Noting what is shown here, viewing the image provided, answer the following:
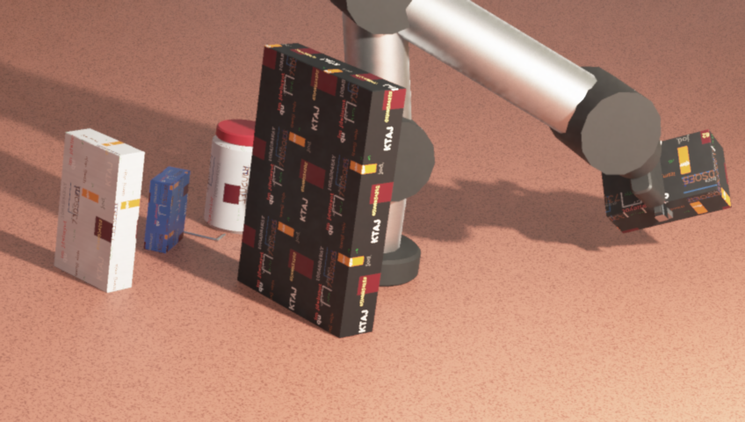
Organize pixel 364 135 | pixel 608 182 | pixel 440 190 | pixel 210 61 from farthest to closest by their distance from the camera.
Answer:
pixel 210 61
pixel 440 190
pixel 608 182
pixel 364 135

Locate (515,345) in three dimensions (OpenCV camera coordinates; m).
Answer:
(0.166, 0.156, 2.358)

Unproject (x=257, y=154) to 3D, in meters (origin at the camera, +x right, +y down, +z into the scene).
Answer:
(-0.135, -0.067, 2.380)

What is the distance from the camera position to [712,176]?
8.430 feet

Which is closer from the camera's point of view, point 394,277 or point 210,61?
point 394,277

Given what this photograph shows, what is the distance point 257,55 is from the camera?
11.463 ft

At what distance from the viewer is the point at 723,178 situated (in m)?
2.61

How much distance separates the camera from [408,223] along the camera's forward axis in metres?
2.73

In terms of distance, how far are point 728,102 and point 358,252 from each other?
1508mm

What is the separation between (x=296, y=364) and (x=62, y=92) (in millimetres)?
1043

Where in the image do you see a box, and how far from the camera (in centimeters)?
[98, 209], 233.3 centimeters

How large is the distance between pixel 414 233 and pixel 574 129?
1.261 feet

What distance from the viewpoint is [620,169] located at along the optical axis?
7.849 feet

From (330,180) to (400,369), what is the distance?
0.748 ft

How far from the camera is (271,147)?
7.742 feet

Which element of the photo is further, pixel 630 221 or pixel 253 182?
pixel 630 221

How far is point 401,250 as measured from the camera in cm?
251.7

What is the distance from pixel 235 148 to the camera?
8.404ft
